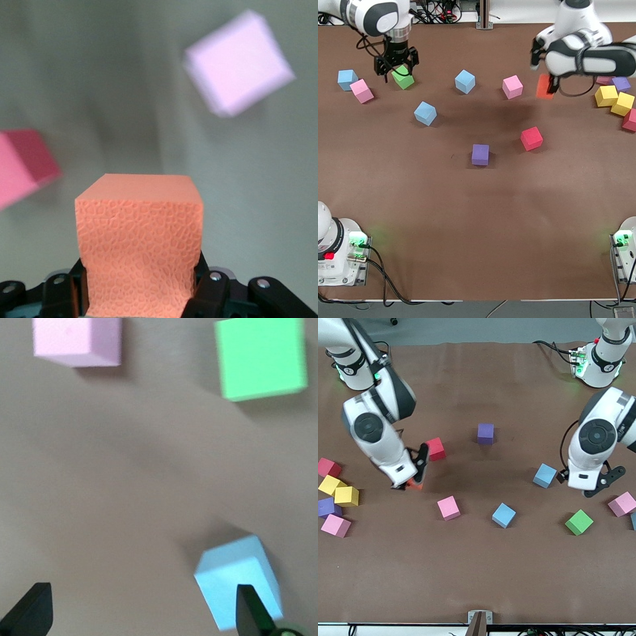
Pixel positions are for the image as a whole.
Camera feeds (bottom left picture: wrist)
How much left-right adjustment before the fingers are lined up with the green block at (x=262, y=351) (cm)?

8.7 centimeters right

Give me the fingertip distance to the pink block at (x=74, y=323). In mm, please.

roughly 249 millimeters

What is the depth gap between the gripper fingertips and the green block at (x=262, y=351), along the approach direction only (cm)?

roughly 9.2 centimeters

